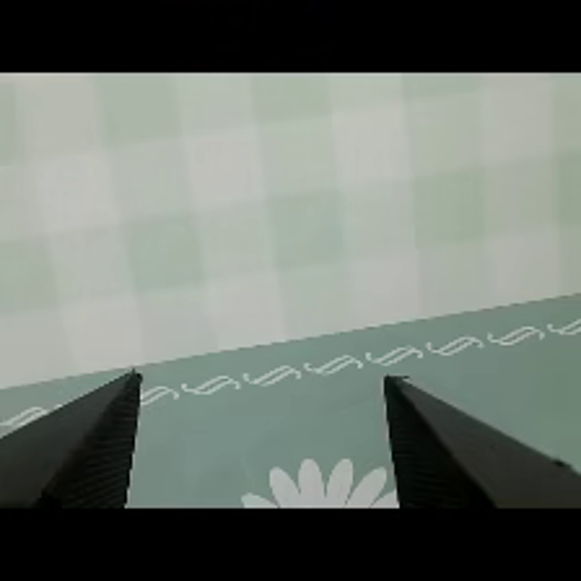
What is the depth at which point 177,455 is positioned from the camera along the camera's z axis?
34.8 cm

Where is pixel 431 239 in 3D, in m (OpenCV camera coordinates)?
(0.086, -0.032, 0.333)

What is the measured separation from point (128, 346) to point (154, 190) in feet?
0.28

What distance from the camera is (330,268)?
0.33 meters

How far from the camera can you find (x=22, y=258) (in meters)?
0.32

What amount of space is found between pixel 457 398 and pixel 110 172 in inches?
8.85

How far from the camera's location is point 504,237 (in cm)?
33.5

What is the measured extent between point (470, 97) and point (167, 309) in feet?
0.63

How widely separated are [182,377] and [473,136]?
0.20 meters

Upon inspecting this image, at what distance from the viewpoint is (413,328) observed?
0.34 m

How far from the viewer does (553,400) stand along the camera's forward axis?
13.96 inches

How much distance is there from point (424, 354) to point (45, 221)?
0.21 m

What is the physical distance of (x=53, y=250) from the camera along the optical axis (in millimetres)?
324

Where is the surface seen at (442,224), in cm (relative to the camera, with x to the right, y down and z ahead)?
(9.1, -4.1, 33.2)

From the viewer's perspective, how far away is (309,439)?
35.0 cm

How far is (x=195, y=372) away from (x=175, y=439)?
4.1cm

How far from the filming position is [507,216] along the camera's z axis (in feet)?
1.09

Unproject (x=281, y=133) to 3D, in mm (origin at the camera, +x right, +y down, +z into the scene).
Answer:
(6, -86, 319)
